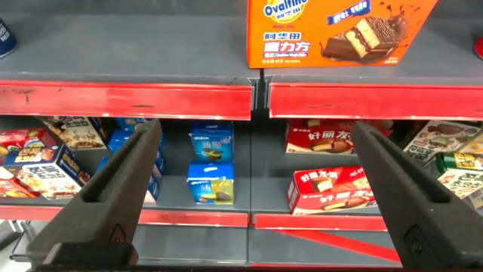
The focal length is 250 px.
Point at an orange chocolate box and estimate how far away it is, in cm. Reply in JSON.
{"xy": [340, 30], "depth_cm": 24.7}
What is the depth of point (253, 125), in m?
0.769
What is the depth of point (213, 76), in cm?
27.8
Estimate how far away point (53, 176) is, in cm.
55.1
